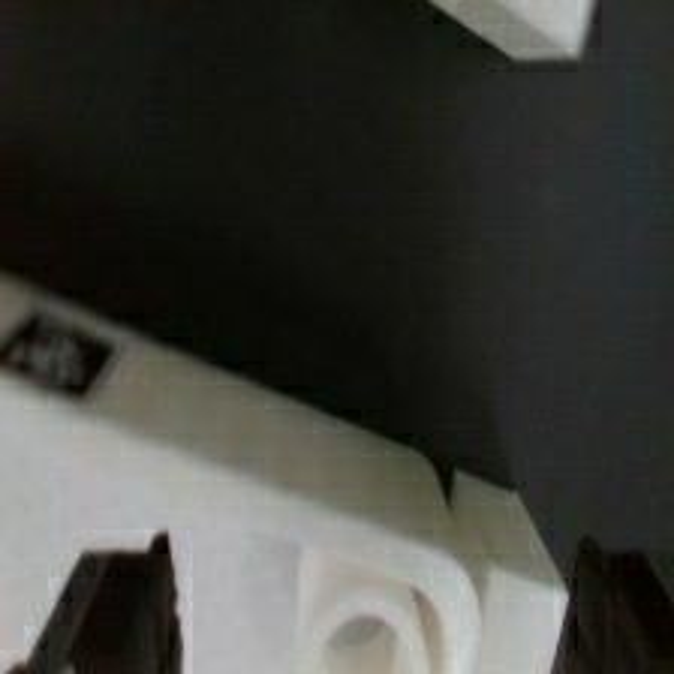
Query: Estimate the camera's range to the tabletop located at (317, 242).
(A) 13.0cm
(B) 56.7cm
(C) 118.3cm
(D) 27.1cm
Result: A
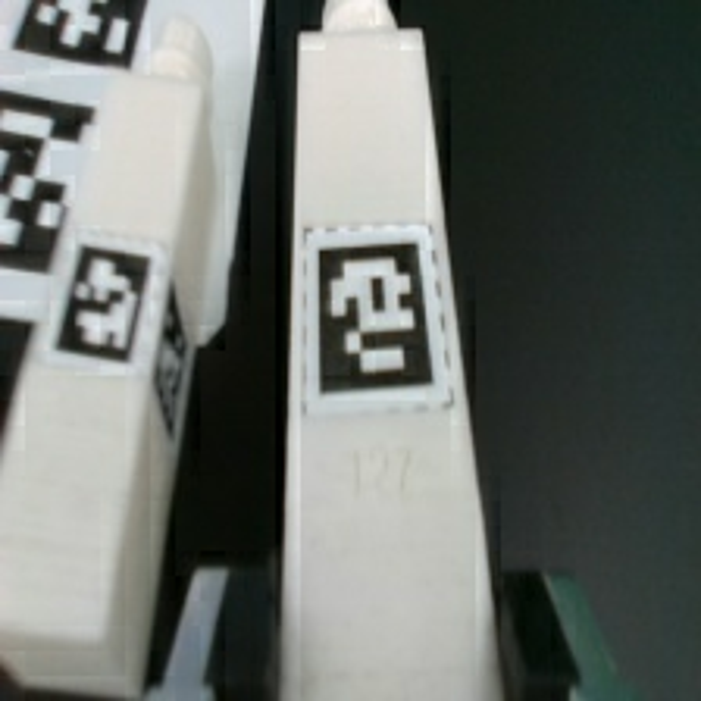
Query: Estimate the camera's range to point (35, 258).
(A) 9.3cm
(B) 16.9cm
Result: B
